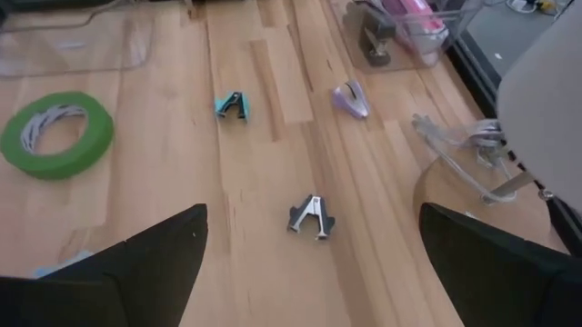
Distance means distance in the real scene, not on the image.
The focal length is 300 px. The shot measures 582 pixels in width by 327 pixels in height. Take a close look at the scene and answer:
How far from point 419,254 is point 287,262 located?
15.1 centimetres

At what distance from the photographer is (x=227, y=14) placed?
52.3 centimetres

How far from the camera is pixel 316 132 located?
41.0cm

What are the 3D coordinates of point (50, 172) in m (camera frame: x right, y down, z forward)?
(-0.285, 0.009, 0.349)

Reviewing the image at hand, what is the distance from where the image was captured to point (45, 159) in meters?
0.351

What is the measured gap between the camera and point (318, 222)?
1.092ft

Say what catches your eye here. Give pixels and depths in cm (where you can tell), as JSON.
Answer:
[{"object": "clear stand", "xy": [473, 154]}, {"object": "stapler", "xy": [373, 41], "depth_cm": 45.6}, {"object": "dark remover", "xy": [315, 205], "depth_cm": 34.5}]

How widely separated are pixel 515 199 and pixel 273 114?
31.6 cm

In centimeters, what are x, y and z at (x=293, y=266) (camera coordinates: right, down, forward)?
(0.5, 11.2, 32.5)

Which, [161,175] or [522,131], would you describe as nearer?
[522,131]

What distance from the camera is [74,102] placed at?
1.288ft

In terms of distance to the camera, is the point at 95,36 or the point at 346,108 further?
the point at 95,36

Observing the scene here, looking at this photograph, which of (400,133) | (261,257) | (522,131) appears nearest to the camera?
(522,131)

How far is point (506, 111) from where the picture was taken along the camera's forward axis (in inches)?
8.32

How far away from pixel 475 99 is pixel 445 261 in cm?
44.7

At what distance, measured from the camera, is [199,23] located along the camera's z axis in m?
0.510

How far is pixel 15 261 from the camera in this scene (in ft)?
1.042

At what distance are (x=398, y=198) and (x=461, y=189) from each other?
70mm
